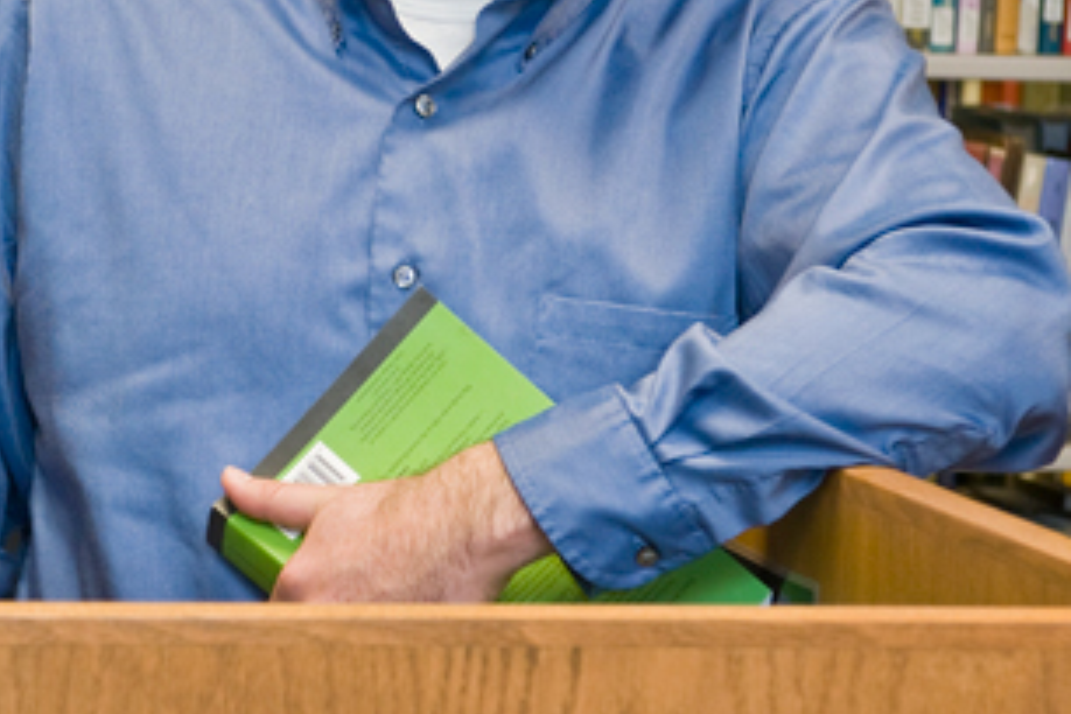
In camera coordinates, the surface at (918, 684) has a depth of 0.99 m.
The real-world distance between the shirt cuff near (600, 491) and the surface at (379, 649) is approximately 0.27 m.
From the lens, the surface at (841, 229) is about 1.37 m away.
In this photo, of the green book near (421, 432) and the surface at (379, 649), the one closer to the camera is the surface at (379, 649).
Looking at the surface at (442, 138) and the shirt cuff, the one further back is the surface at (442, 138).
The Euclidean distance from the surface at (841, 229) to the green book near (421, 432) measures 0.23 m.
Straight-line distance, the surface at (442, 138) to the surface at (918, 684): 0.56 m.
